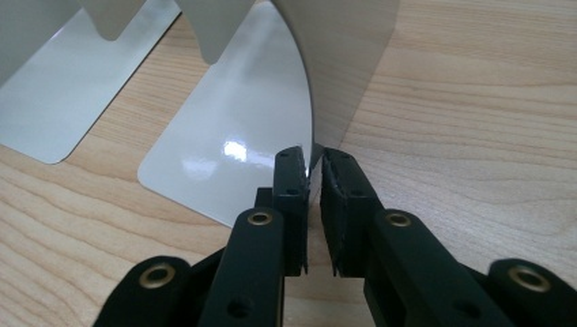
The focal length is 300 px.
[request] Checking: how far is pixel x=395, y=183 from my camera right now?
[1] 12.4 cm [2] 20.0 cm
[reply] 1
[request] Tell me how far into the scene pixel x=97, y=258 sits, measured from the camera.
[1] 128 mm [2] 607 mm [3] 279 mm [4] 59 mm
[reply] 1
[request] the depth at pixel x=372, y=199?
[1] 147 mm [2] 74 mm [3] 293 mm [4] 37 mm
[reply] 2
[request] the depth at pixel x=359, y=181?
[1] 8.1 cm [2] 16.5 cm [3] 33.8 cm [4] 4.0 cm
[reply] 1
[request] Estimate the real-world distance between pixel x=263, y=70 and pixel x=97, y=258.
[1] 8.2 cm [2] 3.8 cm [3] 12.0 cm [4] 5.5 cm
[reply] 3
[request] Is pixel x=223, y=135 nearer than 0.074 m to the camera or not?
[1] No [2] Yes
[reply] 1
